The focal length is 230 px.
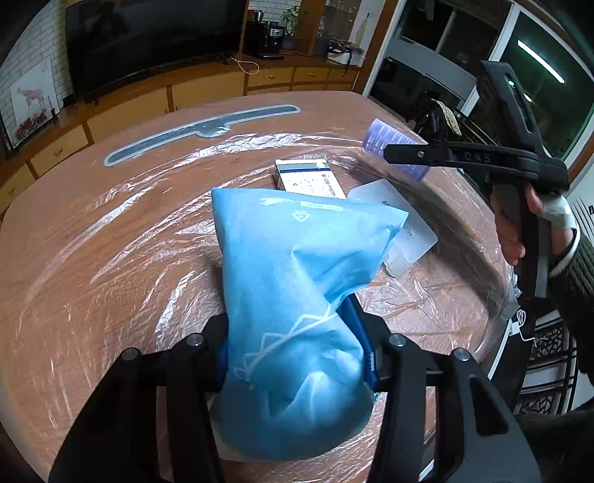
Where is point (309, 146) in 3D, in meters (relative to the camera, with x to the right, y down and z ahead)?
(0.017, -0.108, 0.239)

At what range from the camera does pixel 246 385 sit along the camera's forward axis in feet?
0.22

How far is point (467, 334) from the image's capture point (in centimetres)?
15.5

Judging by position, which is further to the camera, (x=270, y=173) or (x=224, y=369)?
(x=270, y=173)

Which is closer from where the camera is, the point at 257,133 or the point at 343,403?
the point at 343,403

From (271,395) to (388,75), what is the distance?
3689mm

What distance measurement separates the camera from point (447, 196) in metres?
0.26

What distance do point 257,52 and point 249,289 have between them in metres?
1.93

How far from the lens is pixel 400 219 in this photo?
0.326 ft

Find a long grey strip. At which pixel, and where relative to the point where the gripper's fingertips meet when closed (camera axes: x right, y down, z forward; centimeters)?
[201,127], offset (-10.9, -16.8, 9.4)

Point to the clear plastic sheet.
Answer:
(111, 223)

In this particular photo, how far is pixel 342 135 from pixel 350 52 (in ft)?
7.38

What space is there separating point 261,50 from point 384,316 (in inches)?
75.67

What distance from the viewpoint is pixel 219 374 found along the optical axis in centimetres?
6.3

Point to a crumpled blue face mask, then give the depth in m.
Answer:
[297, 282], 0.073 m

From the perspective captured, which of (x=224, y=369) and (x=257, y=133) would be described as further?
(x=257, y=133)

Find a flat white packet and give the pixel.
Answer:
[407, 227]

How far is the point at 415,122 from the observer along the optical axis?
136.4 centimetres

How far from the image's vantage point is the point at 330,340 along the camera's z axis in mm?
69

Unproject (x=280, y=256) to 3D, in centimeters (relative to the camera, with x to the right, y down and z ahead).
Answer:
(-0.5, 0.5, 7.7)

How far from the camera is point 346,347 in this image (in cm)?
6.9
